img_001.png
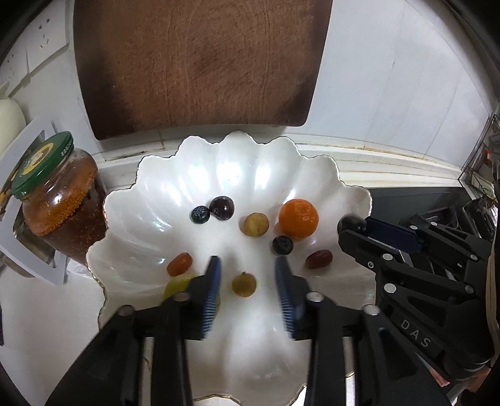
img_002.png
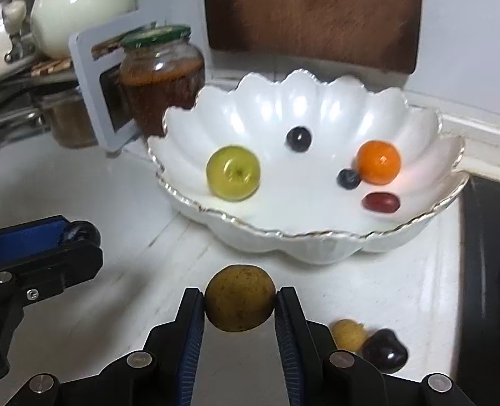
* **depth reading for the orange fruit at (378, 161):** 11.5 inches.
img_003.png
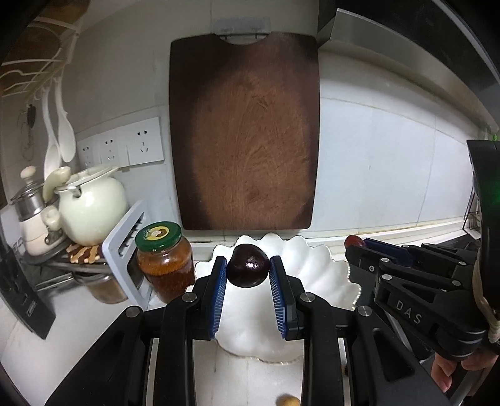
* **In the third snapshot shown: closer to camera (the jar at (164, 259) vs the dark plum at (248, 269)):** The dark plum.
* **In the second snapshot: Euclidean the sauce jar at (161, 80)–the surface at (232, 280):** 11.0 inches.
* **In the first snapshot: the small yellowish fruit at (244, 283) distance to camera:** 6.9 inches.
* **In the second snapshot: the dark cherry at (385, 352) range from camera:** 6.6 inches.
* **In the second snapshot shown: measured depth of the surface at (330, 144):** 14.5 inches.
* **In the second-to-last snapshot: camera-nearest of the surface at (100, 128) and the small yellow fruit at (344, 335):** The small yellow fruit at (344, 335).
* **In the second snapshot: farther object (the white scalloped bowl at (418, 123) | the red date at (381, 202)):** The white scalloped bowl.
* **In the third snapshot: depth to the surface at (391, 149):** 13.4 inches.
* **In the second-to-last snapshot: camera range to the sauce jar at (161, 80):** 13.0 inches.
